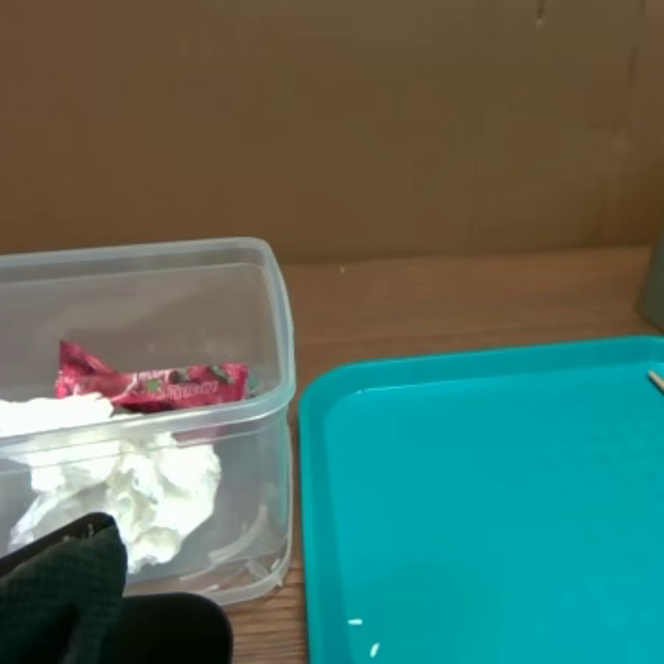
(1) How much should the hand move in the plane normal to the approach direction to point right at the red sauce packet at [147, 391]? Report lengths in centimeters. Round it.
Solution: left by 15 / down by 11
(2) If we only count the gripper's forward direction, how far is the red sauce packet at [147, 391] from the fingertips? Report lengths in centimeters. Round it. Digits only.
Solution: 22
